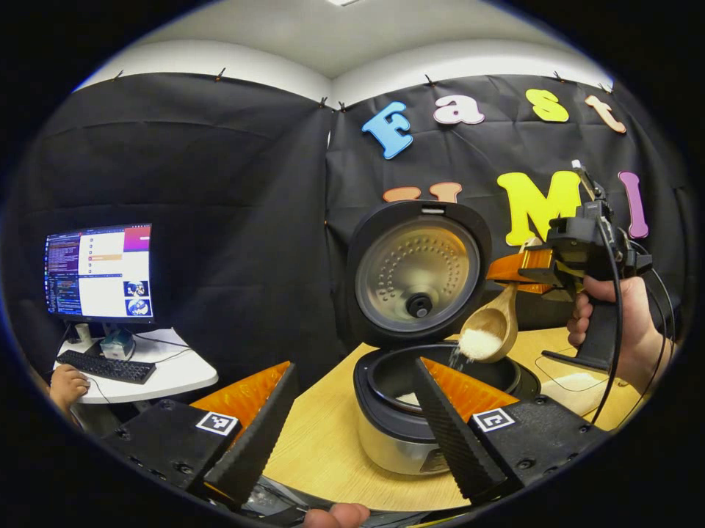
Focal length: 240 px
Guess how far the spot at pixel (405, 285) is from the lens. 33.0 cm.
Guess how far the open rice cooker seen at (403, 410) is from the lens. 19.7 cm.
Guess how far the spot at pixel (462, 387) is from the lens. 9.5 cm.
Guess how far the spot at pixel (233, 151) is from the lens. 71.9 cm.
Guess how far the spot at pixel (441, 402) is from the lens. 8.3 cm.
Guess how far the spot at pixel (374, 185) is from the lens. 94.0 cm.
